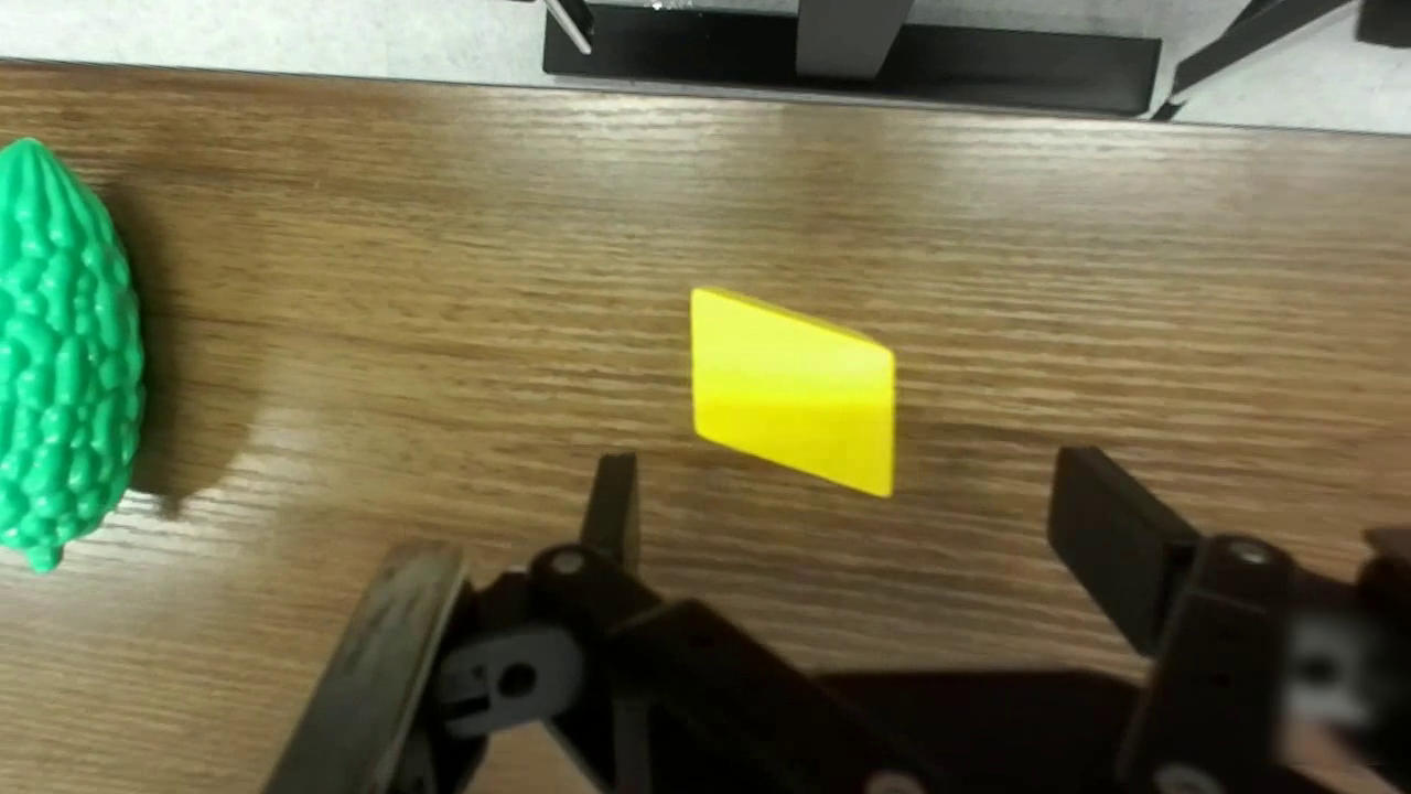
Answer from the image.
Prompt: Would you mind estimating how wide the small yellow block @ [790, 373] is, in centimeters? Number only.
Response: 3.7

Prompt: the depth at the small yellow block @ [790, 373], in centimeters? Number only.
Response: 20.0

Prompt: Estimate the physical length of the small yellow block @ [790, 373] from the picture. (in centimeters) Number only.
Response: 5.2

